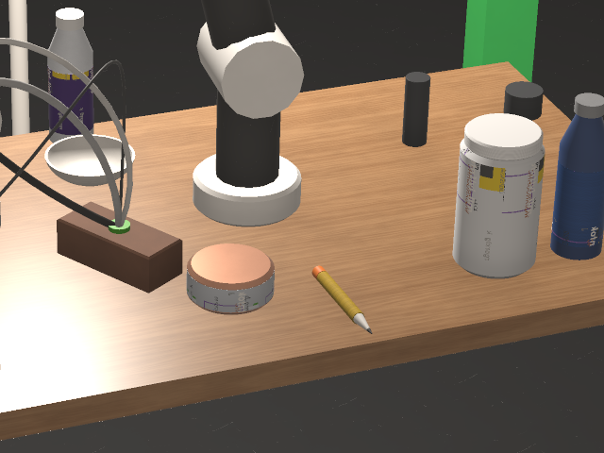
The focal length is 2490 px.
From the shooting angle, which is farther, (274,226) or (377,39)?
(377,39)

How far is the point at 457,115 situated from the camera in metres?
2.779

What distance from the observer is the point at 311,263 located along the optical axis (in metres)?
2.481

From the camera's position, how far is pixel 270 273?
239.7 centimetres

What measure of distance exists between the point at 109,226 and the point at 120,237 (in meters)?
0.018

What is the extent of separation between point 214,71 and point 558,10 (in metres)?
2.523

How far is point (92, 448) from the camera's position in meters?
3.540

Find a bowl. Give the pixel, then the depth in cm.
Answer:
(82,160), 264.6 cm

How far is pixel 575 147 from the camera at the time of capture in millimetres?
2449

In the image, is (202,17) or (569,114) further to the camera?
(202,17)

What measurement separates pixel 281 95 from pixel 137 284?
24.1 centimetres

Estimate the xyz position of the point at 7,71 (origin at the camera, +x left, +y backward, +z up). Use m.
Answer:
(0.545, -4.600, 0.287)

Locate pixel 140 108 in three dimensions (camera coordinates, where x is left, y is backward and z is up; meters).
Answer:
(0.292, -4.485, 0.213)

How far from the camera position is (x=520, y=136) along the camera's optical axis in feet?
7.921

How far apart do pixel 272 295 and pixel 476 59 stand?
204.8cm

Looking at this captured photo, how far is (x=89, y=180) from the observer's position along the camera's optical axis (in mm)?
2579

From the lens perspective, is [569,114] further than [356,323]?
Yes

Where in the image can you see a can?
(230, 278)

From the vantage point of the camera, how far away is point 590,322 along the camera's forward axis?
2.443 metres
